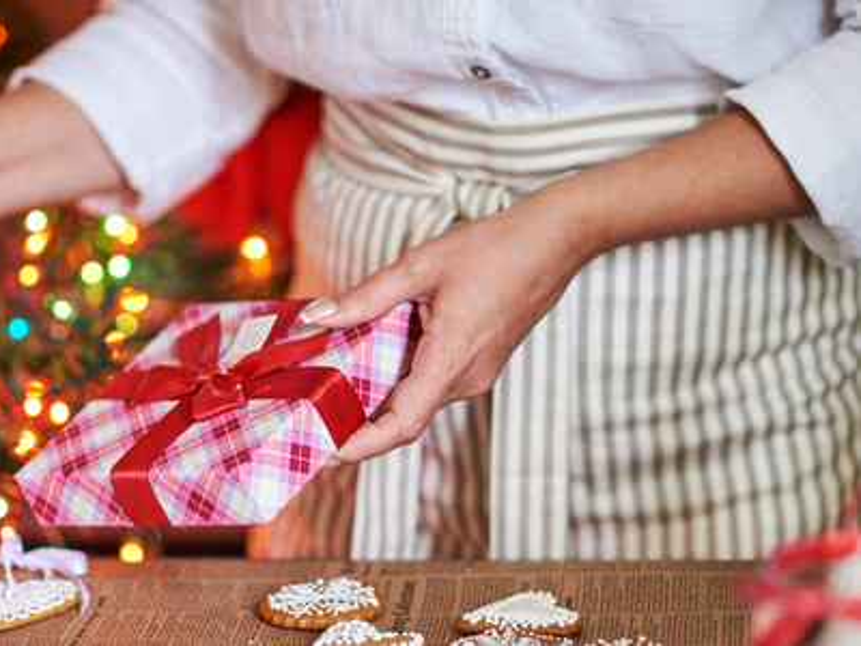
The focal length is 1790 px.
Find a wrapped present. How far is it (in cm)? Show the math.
Location: (220, 418)
Edges: (31, 500), (418, 332)
Size in the image = sqrt((418 - 31)^2 + (500 - 332)^2) = 422 px
Actual size: about 20.6 cm
Distance = focal length * actual size / size in the image = 1790 * 20.6 / 422 = 87.4 cm
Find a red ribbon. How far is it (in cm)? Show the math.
Location: (222, 397)
Edges: (113, 470), (328, 341)
Size in the image = sqrt((328 - 113)^2 + (470 - 341)^2) = 251 px
Actual size: about 12.4 cm
Distance = focal length * actual size / size in the image = 1790 * 12.4 / 251 = 88.4 cm
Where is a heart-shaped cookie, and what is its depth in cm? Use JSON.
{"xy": [7, 608], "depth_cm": 90.5}
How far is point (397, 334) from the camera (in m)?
0.905
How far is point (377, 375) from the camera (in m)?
0.891
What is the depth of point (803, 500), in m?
1.082
